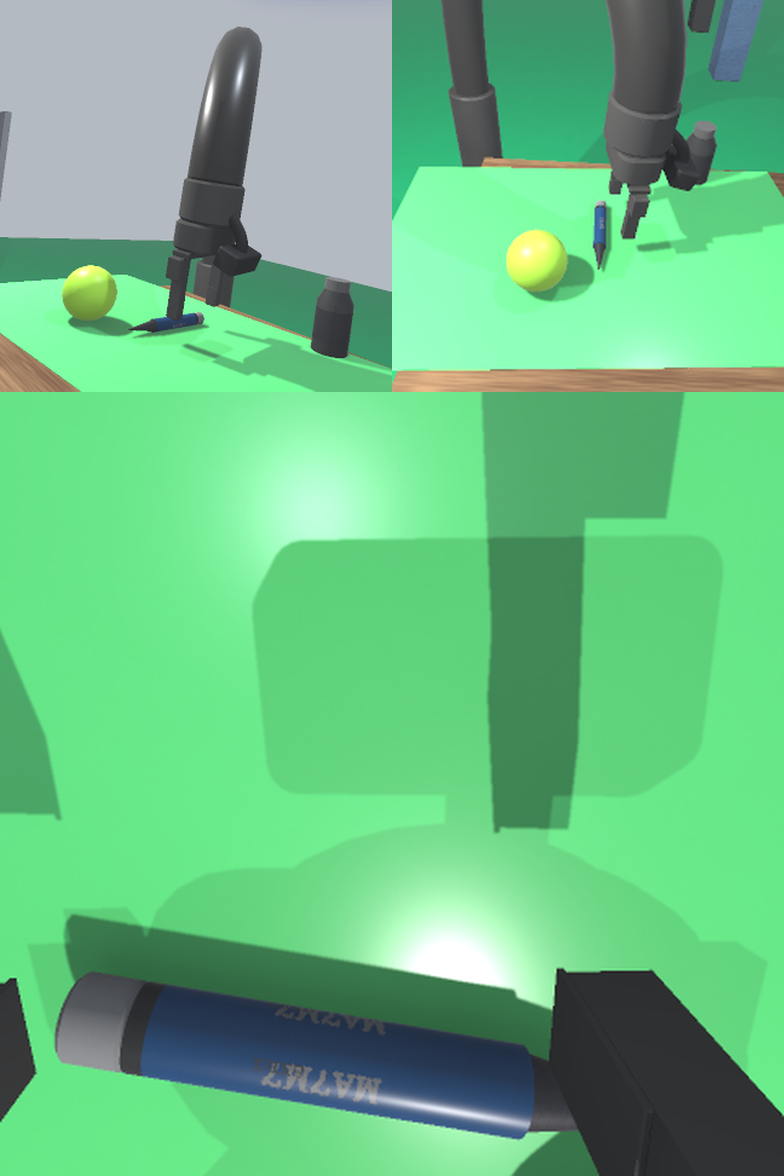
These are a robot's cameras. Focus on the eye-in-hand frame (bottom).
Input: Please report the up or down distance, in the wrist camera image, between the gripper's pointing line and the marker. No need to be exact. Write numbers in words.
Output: nineteen millimetres down
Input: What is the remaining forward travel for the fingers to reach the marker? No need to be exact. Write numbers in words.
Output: sixteen millimetres
